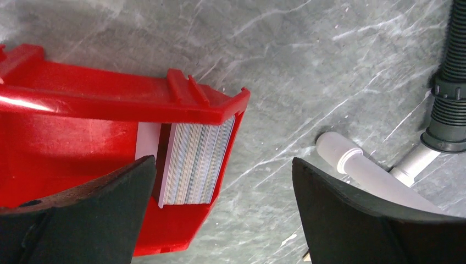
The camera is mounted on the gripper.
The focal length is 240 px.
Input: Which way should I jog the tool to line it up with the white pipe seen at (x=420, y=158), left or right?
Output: right
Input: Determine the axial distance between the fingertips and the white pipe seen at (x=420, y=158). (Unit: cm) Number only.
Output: 11.9
